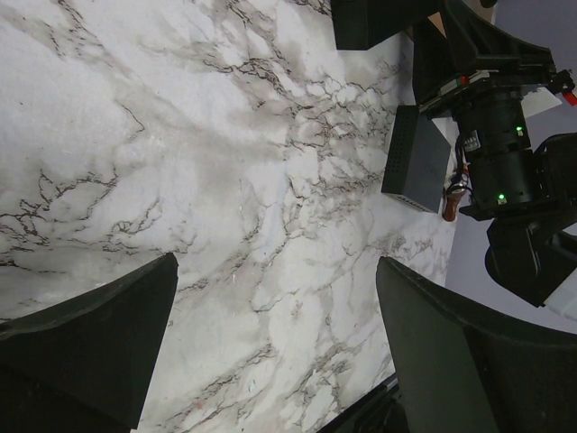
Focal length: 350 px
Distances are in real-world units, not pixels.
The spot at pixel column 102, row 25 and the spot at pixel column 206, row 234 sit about 11.2 centimetres from each other.
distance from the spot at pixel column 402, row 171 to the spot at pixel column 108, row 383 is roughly 34.5 centimetres
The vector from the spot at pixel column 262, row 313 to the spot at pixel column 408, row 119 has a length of 26.2 centimetres.
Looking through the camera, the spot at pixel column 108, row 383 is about 9.3 centimetres away.
